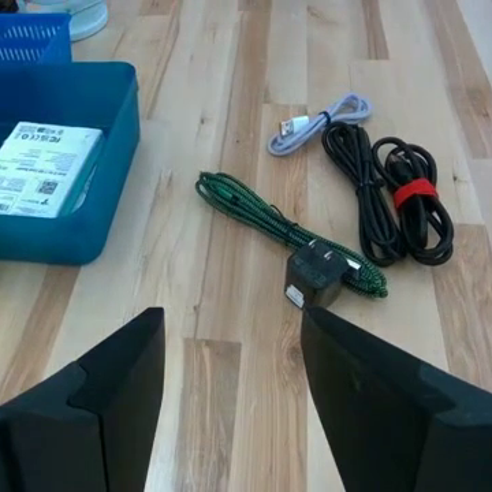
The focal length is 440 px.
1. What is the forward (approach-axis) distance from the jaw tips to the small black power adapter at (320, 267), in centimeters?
16.9 centimeters forward.
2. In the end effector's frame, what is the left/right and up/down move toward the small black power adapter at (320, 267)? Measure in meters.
Go 0.069 meters right and 0.052 meters down.
